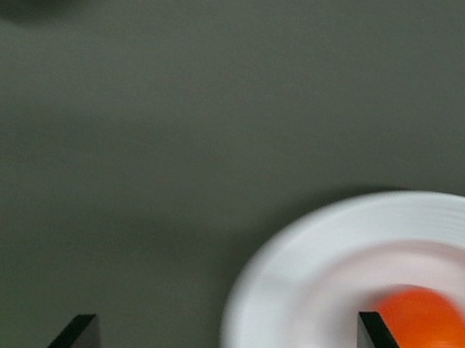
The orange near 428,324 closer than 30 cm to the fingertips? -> yes
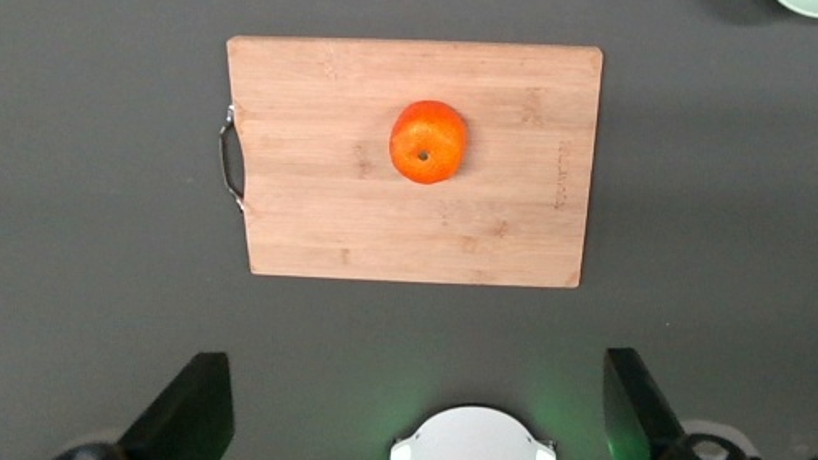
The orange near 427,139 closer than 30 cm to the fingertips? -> no
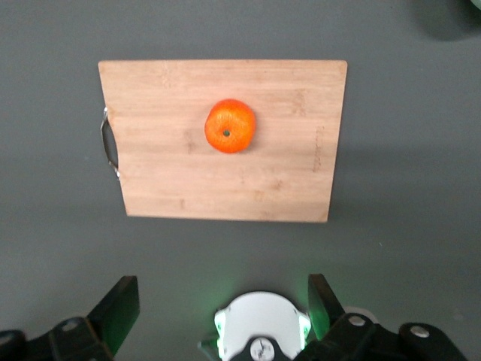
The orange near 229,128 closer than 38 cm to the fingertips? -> yes
